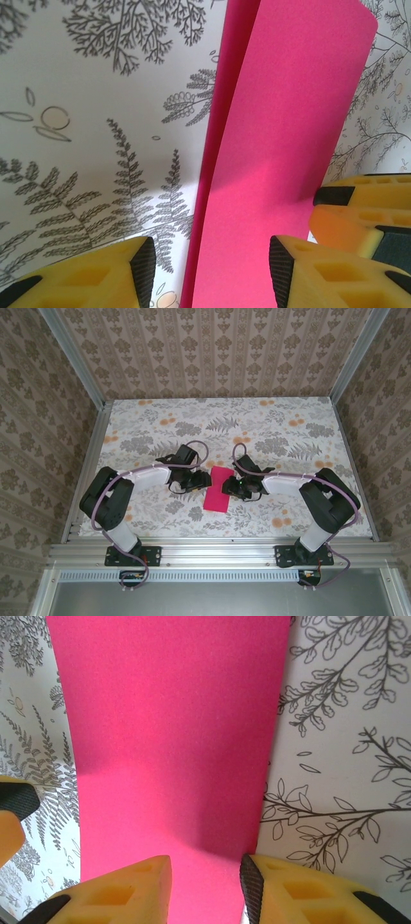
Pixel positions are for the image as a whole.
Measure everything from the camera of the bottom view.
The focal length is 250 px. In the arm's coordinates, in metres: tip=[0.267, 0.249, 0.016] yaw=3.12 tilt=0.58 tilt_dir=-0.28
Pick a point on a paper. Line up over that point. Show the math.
Paper: at (173, 725)
Going straight down, the gripper lands at: (217, 858)
Gap right in the image ≈ -0.016 m
Gap up in the image ≈ 0.051 m
Image right, in the arm's axes = (cos(yaw), sin(yaw)) = (cos(3.12), sin(3.12)) = (-1.000, 0.022)
Image up, in the arm's axes = (-sin(yaw), cos(yaw)) = (-0.022, -1.000)
Move = gap right × image right + gap up × image up = -0.016 × (-1.000, 0.022) + 0.051 × (-0.022, -1.000) = (0.015, -0.051) m
New position = tip + move = (0.267, 0.249) + (0.015, -0.051) = (0.282, 0.198) m
Distance to move = √(0.015² + (-0.051)²) = 0.053 m
Already lined up (within 0.02 m)? 0.053 ≥ 0.02, so no
